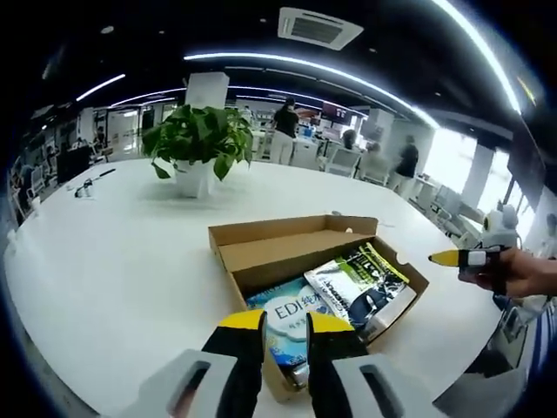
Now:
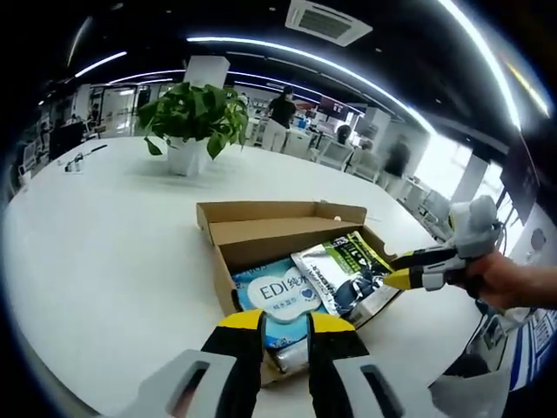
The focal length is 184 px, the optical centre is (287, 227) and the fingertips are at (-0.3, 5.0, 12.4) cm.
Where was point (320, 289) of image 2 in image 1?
[334, 305]
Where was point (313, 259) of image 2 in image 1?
[326, 276]
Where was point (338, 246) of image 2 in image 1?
[351, 259]
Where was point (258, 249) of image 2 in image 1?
[271, 270]
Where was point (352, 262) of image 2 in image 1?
[364, 275]
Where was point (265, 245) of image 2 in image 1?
[278, 265]
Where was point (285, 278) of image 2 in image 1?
[299, 297]
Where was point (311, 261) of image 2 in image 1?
[324, 278]
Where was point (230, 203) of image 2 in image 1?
[241, 224]
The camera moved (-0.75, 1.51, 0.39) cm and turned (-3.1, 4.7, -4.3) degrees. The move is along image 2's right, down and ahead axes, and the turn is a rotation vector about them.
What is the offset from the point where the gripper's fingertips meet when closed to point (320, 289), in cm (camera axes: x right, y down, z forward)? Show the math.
In image 1: (334, 305)
Lens distortion: small
With the camera's turn undone = (334, 305) rotated by (3.1, -4.7, 4.3) degrees = (312, 295)
Parallax in x = 312 - 320 = -8 px, too small to triangulate
Depth by eye: about 24.1 cm
Right of the camera: about 4.6 cm
Down from the camera: about 8.5 cm
Offset = (right, down, depth) - fingertips = (4.6, 8.5, 24.1) - (-0.3, 5.0, 12.4) = (4.9, 3.5, 11.7) cm
Between the fingers? no
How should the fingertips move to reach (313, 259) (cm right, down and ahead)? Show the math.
In image 1: (326, 276)
Lens distortion: small
With the camera's turn undone = (326, 276) rotated by (3.1, -4.7, 4.3) degrees = (307, 267)
Parallax in y = 267 - 259 = 8 px, too small to triangulate
Depth by eye: about 27.6 cm
Right of the camera: about 4.1 cm
Down from the camera: about 5.0 cm
Offset = (right, down, depth) - fingertips = (4.1, 5.0, 27.6) - (-0.3, 5.0, 12.4) = (4.4, 0.0, 15.2) cm
Between the fingers? no
